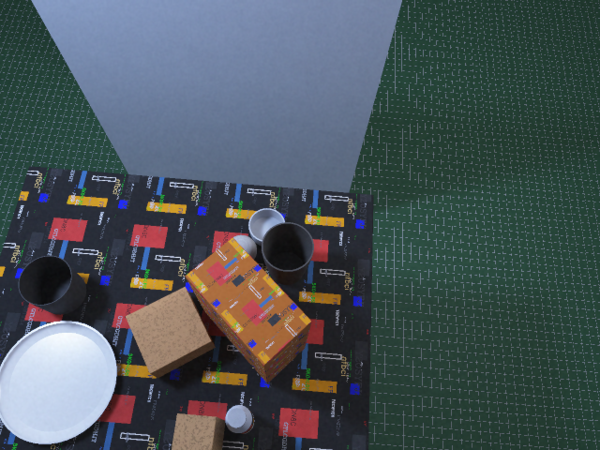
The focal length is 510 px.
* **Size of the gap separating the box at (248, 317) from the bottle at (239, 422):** 5.9 cm
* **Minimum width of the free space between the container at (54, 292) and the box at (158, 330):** 11.4 cm
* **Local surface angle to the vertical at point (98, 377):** 90°
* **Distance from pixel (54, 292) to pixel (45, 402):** 21.3 cm
